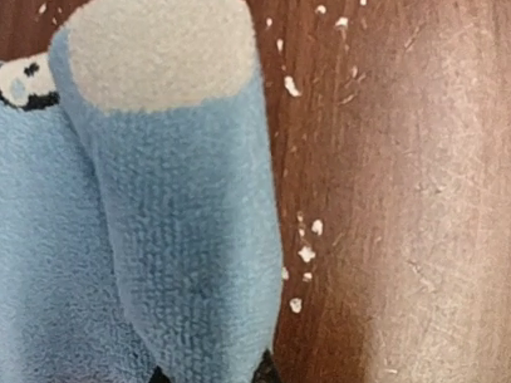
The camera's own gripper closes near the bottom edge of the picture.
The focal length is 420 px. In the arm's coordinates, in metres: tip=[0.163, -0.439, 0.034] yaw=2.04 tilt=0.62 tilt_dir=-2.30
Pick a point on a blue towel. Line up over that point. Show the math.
Blue towel: at (163, 153)
Where the gripper would land: (235, 341)
Gap right in the image ≈ -0.008 m
Gap up in the image ≈ 0.050 m
Image right, in the arm's axes = (cos(yaw), sin(yaw)) = (cos(2.04), sin(2.04)) = (-0.452, 0.892)
Image up, in the arm's axes = (-sin(yaw), cos(yaw)) = (-0.892, -0.452)
Move = gap right · image right + gap up · image up = -0.008 · (-0.452, 0.892) + 0.050 · (-0.892, -0.452) = (-0.041, -0.030) m
Goal = tip + move = (0.163, -0.439) + (-0.041, -0.030) = (0.122, -0.469) m
Length of the move = √((-0.041)² + (-0.030)²) = 0.051 m
Already lined up (within 0.02 m)? 0.051 ≥ 0.02, so no
